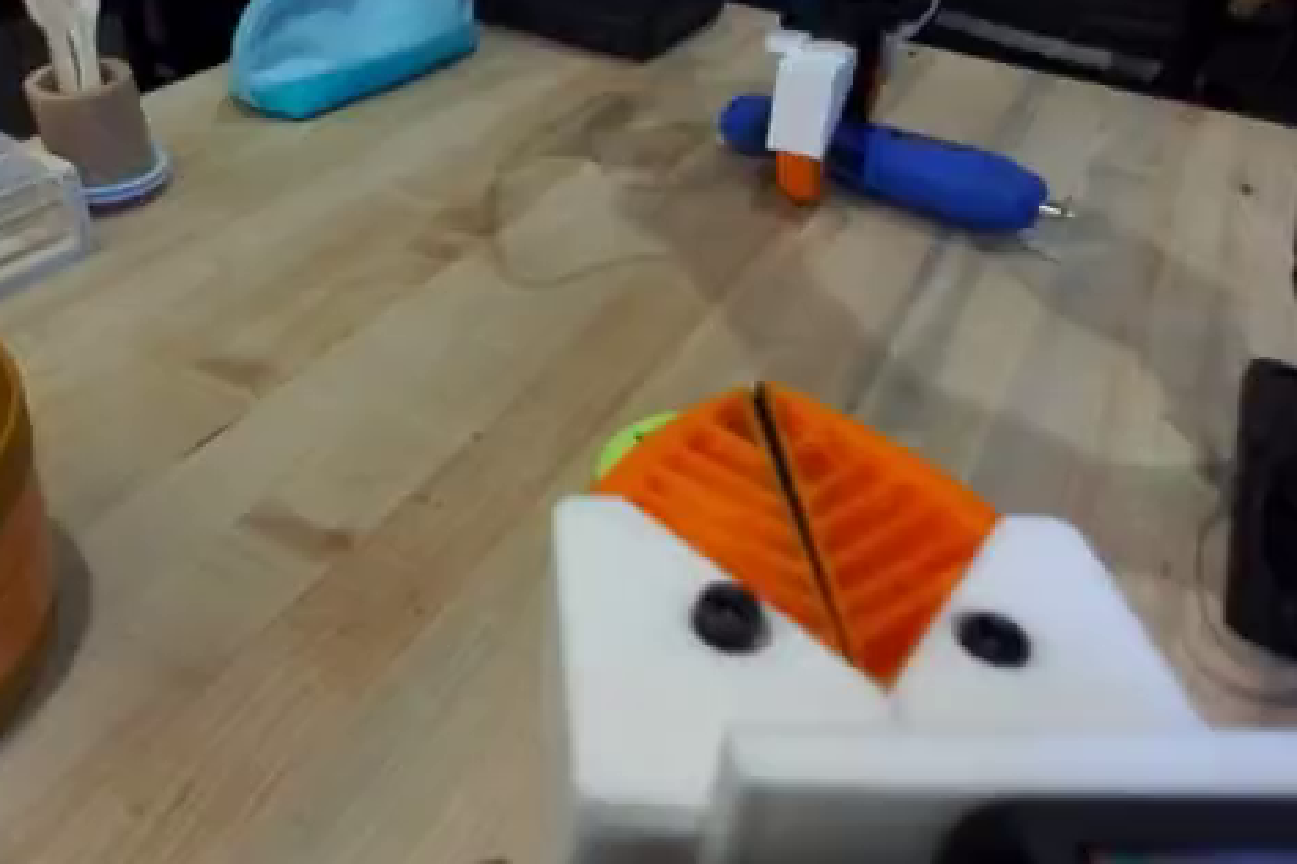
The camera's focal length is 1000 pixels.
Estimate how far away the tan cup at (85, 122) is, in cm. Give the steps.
Actual size ≈ 5.5 cm
Opposite edges: (42, 135), (140, 108)
Size in pixels = √((140 - 42)² + (135 - 108)²) = 102 px
Distance from the camera = focal length × actual size / size in pixels = 1000 × 5.5 / 102 = 53.9 cm
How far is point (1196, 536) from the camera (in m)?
0.409
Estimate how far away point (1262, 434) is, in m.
0.442
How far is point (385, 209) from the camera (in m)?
0.598
